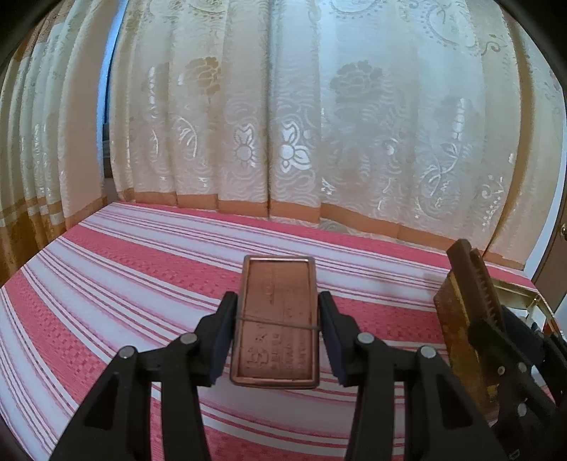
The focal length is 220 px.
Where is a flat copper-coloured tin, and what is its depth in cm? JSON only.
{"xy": [276, 321], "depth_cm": 10.1}
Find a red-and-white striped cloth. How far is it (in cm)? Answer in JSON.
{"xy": [124, 284], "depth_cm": 20.9}
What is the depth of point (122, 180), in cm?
40.2
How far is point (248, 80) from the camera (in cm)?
25.5
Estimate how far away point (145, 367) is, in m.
0.06
